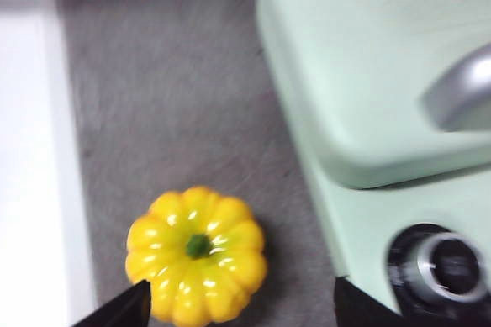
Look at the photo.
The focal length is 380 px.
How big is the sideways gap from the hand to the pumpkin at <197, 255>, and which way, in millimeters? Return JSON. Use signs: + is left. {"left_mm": 25}
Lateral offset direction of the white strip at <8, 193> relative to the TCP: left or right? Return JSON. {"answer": "left"}
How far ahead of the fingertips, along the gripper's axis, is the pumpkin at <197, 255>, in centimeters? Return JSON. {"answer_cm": 7.2}
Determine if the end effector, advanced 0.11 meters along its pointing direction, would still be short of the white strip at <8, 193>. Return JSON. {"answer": true}
